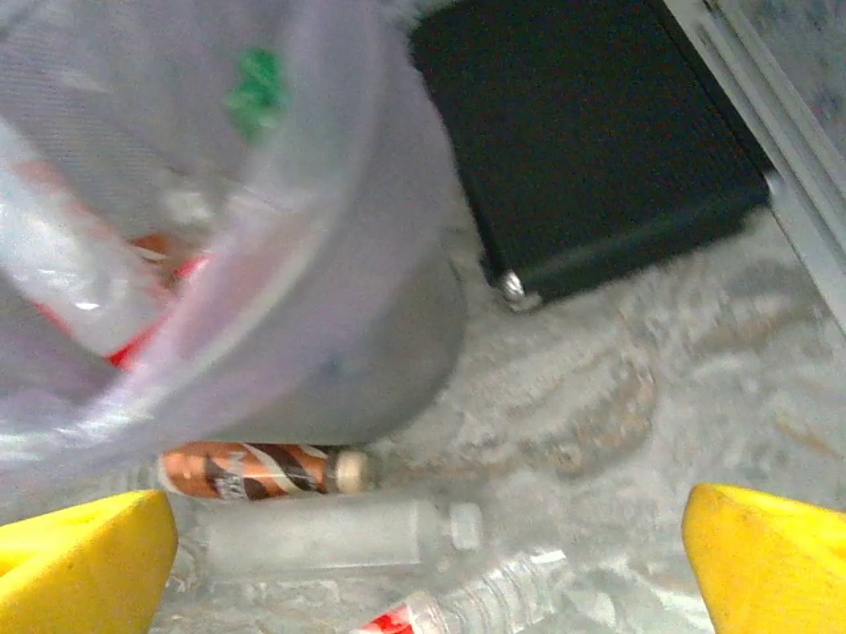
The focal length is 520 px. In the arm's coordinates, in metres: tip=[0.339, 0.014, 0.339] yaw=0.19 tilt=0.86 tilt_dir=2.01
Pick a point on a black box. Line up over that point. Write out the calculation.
Black box: at (583, 132)
Where the gripper would land: (550, 518)
Error right in the image ≈ 0.061 m
Error up in the image ≈ 0.278 m
Image right, in the arm's axes = (cos(yaw), sin(yaw)) = (cos(0.19), sin(0.19)) = (0.982, 0.189)
Image up, in the arm's axes = (-sin(yaw), cos(yaw)) = (-0.189, 0.982)
Move = error right × image right + error up × image up = 0.061 × (0.982, 0.189) + 0.278 × (-0.189, 0.982) = (0.007, 0.285) m
Goal = tip + move = (0.339, 0.014) + (0.007, 0.285) = (0.346, 0.299) m
Length of the move = √(0.007² + 0.285²) = 0.285 m
Already lined up (within 0.02 m)? 0.285 ≥ 0.02, so no
